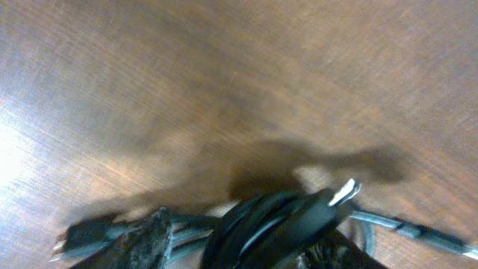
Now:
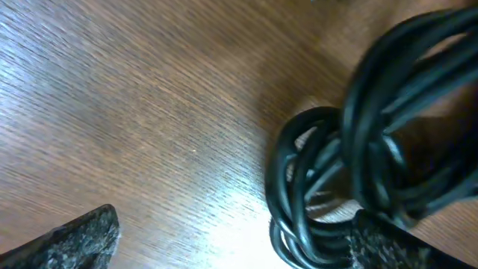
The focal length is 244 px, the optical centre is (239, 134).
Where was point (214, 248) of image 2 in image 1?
out of view
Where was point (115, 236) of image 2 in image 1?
on the gripper
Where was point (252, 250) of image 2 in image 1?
out of view
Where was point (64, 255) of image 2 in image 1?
on the gripper
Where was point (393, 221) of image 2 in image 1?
on the gripper
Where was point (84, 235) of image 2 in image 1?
on the gripper
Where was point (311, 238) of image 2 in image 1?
out of view
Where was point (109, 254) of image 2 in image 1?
on the gripper
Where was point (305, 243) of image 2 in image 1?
out of view
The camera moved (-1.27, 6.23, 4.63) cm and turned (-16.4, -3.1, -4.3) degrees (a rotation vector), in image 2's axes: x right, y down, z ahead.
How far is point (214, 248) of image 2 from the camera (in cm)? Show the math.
In image 1: out of view, so can't triangulate
Estimated depth ≈ 14.0 cm
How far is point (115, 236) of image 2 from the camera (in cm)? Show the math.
In image 1: it moves with the camera, so can't triangulate
Estimated depth ≈ 9.3 cm
